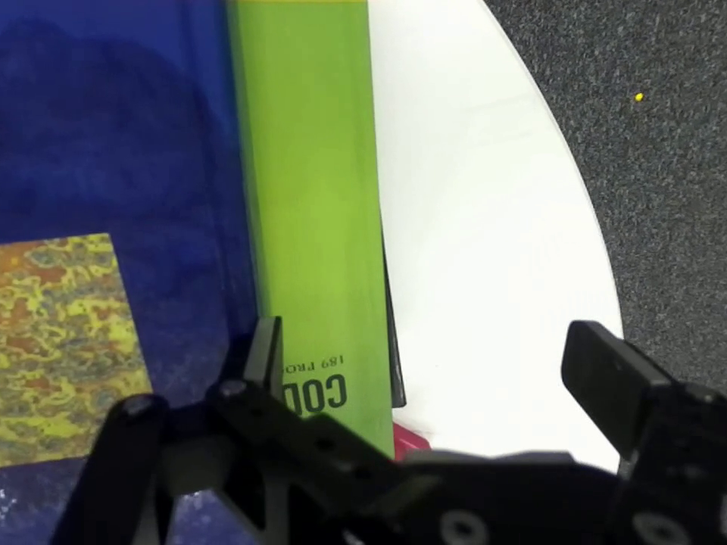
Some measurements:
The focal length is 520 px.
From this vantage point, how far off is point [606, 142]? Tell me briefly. The camera is 1130 millimetres from point [606, 142].
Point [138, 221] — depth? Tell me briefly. I'd estimate 145 millimetres.
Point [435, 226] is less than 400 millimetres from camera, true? Yes
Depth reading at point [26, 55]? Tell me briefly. Roughly 123 millimetres.
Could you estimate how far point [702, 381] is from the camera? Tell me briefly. About 1551 millimetres from the camera.
